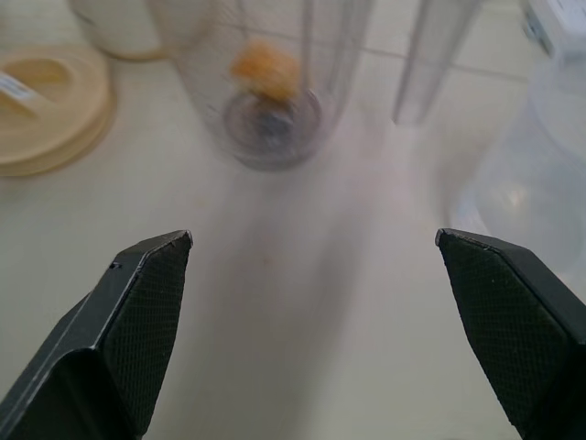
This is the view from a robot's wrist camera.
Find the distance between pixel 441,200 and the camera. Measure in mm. About 256 mm from the camera.
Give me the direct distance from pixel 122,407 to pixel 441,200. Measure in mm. 243 mm
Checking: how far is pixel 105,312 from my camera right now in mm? Maybe 60 mm.
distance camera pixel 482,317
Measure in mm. 78 mm.
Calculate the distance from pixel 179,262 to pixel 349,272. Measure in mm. Around 153 mm, point to point.
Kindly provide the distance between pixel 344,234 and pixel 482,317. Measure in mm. approx 165 mm
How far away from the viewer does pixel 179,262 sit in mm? Approximately 91 mm.
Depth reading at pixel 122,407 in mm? I'd estimate 61 mm.
